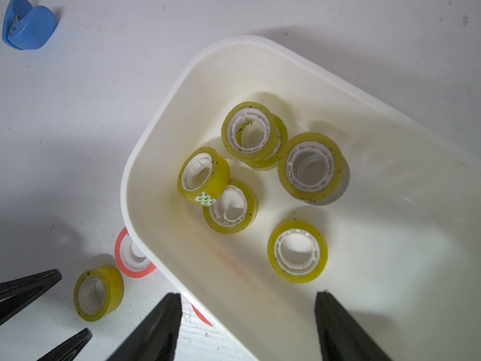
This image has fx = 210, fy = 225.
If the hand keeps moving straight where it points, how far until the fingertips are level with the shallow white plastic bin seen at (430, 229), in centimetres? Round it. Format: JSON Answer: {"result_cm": 7}
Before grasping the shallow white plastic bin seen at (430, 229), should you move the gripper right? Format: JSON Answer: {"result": true}
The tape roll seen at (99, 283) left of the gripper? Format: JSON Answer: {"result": true}
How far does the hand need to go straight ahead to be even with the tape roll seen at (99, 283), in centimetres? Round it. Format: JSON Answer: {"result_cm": 10}
